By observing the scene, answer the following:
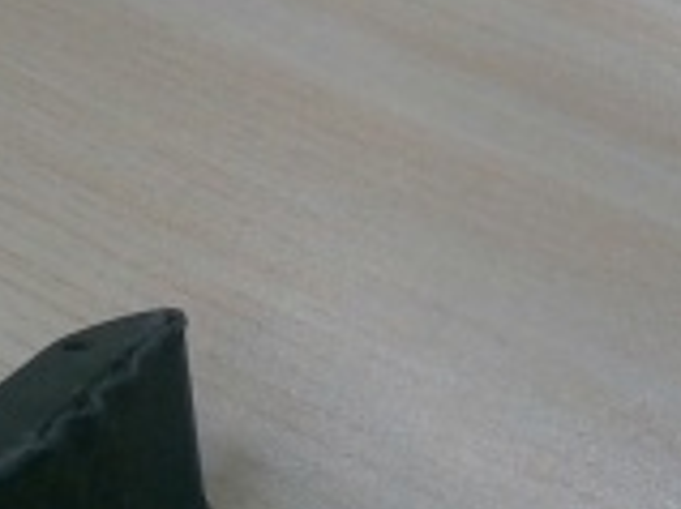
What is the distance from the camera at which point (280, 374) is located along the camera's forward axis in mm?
115

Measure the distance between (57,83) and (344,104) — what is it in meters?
0.04

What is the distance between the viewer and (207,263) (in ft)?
0.41

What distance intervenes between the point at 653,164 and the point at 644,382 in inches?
1.23

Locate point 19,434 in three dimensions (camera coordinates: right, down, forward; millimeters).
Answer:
(-22, 13, 69)

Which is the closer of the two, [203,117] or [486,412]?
[486,412]

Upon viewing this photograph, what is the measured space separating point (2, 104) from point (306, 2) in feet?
0.15

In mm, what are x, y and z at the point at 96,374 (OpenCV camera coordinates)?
(-18, 9, 77)

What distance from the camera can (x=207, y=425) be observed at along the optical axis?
0.11m

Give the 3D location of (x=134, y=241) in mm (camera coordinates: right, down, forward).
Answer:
(-26, -2, 127)

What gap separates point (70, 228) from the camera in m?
0.13

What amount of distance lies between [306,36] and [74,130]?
34 mm

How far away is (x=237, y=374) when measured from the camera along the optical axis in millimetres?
116

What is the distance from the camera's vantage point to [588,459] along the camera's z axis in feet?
0.34

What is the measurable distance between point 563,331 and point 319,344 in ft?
0.10

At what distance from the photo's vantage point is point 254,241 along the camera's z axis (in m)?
0.12

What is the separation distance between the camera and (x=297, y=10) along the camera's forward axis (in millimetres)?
142

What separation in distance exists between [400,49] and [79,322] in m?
0.06

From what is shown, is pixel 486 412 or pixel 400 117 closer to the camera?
pixel 486 412

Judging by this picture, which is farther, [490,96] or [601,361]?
[490,96]

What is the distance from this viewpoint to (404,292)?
0.384ft
